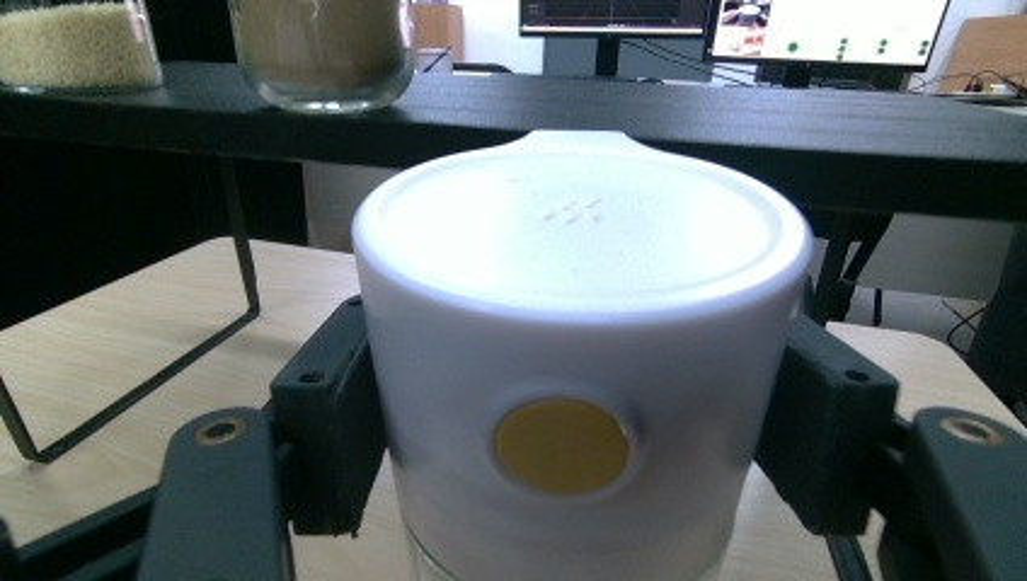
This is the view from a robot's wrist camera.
direct distance the white lid at pixel (x=567, y=223)–the yellow button at pixel (x=558, y=439) (cm): 2.7
the yellow button width (real) (cm): 1.5
the yellow button depth (from camera) (cm): 5.9
